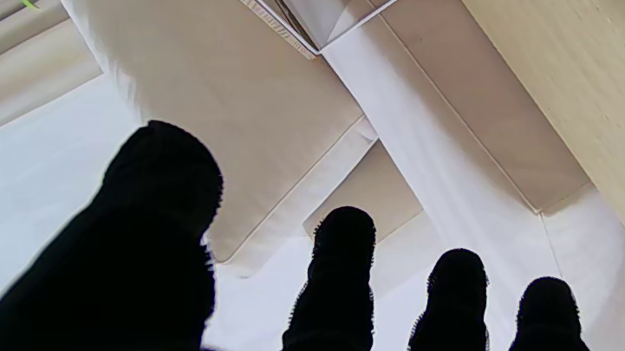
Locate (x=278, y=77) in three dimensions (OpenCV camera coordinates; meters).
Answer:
(-0.037, -0.114, 0.556)

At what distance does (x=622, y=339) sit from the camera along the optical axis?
47.9cm

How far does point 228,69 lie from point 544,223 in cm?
39.6

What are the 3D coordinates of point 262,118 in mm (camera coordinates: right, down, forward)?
(-55, -67, 557)

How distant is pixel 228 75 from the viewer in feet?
1.84

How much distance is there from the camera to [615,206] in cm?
32.9

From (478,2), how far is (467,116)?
0.17 meters

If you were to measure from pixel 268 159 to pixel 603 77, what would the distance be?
0.38 metres

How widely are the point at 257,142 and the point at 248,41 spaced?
119mm

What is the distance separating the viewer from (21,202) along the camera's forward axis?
63.1 cm

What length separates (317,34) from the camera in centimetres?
51.6

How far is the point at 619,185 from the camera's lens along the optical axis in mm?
300

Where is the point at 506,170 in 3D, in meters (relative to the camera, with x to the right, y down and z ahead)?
(0.210, -0.005, 0.487)

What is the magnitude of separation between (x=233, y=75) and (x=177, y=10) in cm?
10.1

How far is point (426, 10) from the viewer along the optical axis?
0.47m

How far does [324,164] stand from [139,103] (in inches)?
8.68

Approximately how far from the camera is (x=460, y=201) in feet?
1.65

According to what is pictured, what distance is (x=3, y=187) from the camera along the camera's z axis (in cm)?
63.3
